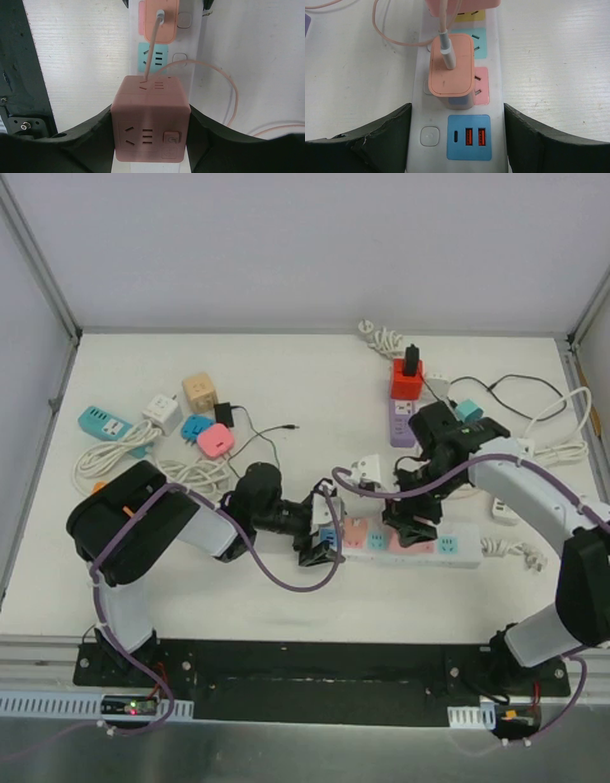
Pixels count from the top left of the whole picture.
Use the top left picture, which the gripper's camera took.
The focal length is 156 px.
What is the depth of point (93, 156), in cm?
8.1
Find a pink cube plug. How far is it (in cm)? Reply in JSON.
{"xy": [150, 119], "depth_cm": 11.0}
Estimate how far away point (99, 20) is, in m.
0.196
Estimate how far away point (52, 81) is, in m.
0.234
